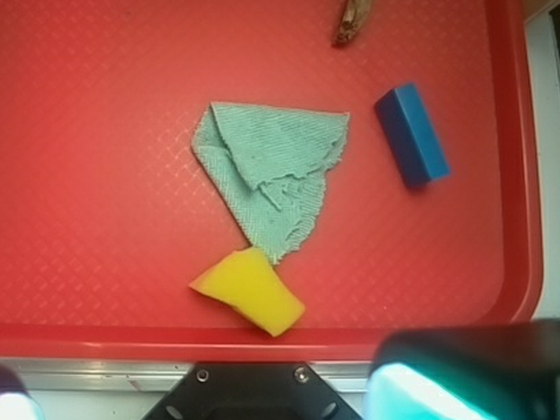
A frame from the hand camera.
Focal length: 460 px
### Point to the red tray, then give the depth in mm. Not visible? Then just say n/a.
(65, 178), 290 millimetres

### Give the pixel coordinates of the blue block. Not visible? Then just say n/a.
(410, 135)

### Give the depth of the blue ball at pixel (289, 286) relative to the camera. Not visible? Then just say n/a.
n/a

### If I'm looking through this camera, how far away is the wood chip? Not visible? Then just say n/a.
321 millimetres

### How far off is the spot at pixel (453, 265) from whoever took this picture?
325 millimetres

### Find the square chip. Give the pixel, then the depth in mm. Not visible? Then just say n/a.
n/a

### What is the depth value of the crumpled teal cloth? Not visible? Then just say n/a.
304 millimetres

